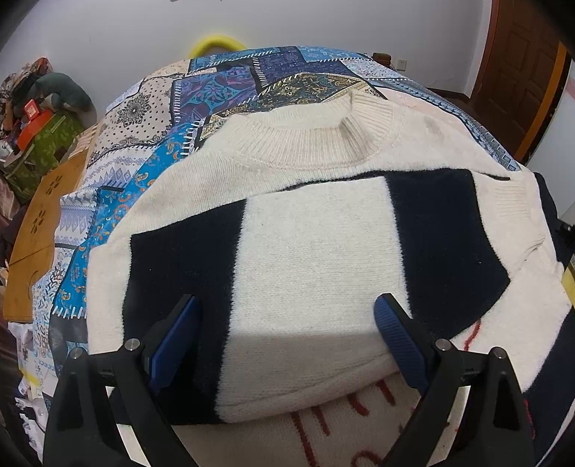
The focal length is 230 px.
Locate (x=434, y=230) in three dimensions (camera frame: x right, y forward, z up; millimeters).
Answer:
(99, 131, 2)

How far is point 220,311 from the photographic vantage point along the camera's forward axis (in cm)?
10.9

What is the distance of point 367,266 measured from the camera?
0.375ft

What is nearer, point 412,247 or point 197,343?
point 197,343

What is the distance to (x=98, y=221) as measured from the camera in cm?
28.6

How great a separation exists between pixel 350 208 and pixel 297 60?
0.528m

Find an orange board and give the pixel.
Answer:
[38,233]

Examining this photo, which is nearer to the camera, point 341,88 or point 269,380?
point 269,380

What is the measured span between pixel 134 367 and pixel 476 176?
265mm

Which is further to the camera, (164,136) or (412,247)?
(164,136)

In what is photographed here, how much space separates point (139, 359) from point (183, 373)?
3.8 centimetres

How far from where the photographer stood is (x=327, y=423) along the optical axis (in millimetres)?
69

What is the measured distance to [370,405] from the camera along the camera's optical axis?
0.236 feet

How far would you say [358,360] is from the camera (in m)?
0.087

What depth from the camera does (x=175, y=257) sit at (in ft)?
0.457

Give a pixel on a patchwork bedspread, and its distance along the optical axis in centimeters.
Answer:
[220, 84], 40.9 centimeters

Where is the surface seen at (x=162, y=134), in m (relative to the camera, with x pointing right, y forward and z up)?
(-0.255, 0.385, 0.202)

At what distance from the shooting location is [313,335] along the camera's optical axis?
0.317 ft

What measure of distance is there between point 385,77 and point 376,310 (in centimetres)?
49.5
